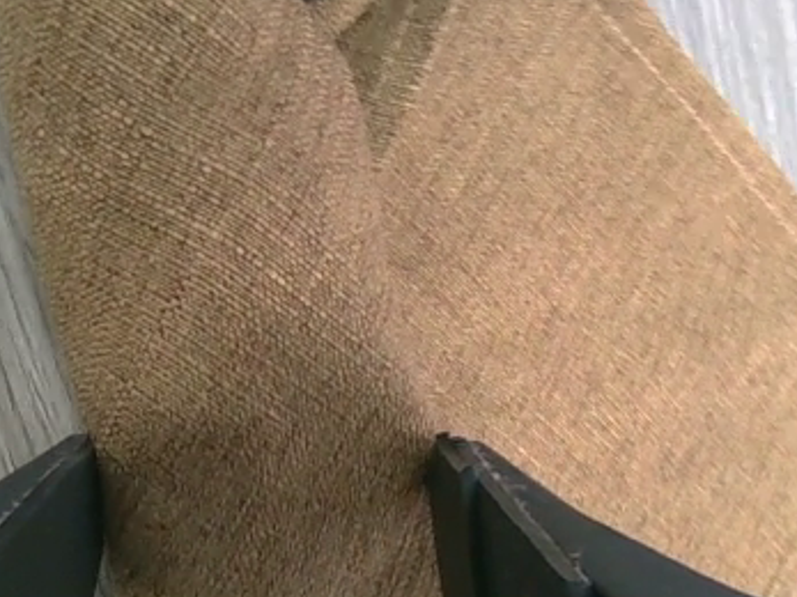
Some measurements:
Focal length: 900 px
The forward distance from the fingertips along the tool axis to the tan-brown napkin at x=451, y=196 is 58 mm.
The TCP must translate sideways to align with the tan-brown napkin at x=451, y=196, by 36 mm to the right.
